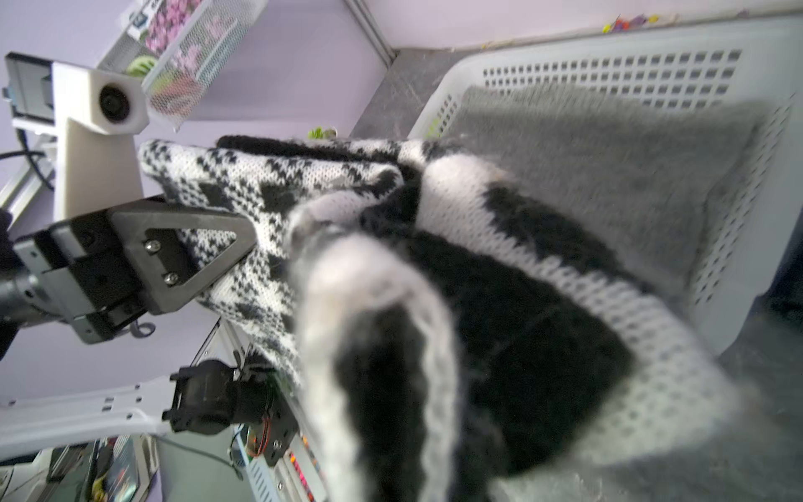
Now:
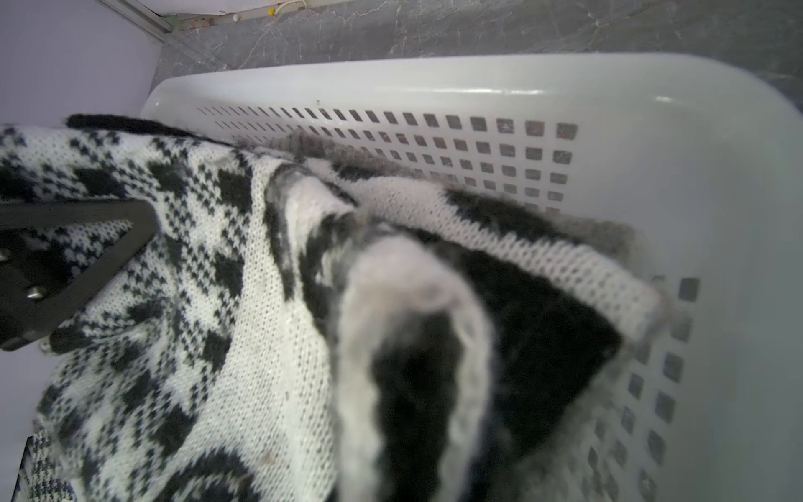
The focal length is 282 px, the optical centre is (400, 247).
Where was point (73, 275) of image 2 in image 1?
moved
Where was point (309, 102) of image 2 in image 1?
[576, 56]
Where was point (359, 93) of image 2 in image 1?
[612, 47]
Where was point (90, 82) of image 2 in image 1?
[349, 76]
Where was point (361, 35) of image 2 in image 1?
hidden
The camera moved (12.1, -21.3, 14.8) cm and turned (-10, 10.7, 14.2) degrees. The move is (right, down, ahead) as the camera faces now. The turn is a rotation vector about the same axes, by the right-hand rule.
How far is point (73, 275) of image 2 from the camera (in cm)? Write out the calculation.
Match in image 1: it moved, so can't triangulate
Estimated depth ≈ 13.9 cm
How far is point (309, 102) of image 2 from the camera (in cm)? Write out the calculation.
Match in image 1: (576, 56)
Lens distortion: small, but non-square pixels can throw off triangulation
Estimated depth ≈ 14.0 cm
